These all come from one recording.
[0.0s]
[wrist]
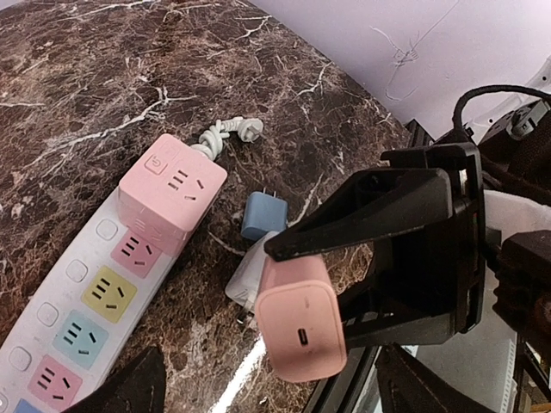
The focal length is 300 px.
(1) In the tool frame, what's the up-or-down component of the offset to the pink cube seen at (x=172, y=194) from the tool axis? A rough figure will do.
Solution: 2 cm up
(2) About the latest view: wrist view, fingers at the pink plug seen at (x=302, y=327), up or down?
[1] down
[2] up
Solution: [2] up
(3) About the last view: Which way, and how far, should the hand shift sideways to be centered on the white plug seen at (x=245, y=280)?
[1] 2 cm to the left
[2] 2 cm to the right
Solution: [1] 2 cm to the left
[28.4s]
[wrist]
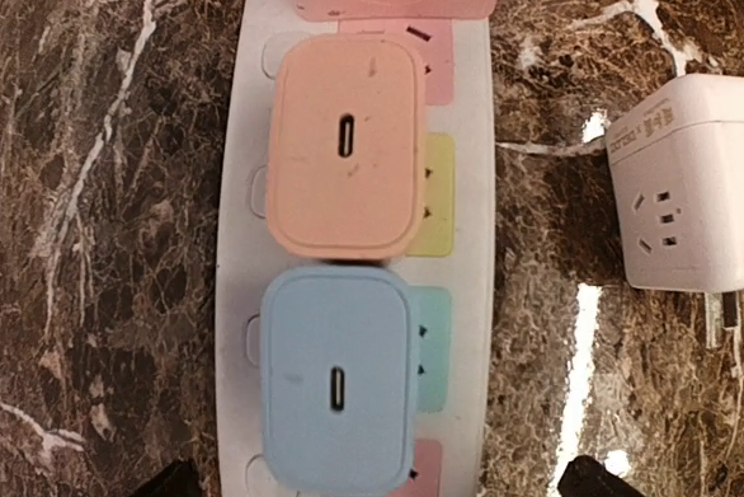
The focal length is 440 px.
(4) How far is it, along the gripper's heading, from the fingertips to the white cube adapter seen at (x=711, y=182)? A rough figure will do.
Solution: 2 cm
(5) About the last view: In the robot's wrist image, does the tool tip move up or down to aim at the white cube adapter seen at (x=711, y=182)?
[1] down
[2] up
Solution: [2] up
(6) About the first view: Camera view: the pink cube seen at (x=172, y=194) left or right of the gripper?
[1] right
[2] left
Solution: [2] left
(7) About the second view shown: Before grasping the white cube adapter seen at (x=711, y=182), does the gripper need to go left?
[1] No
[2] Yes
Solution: [1] No
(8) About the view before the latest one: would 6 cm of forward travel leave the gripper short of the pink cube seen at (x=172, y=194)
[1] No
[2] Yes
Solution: [2] Yes
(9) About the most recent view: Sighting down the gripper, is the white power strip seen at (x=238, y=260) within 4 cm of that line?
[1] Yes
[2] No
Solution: [2] No
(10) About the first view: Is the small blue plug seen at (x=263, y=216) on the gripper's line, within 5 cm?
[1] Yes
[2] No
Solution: [1] Yes
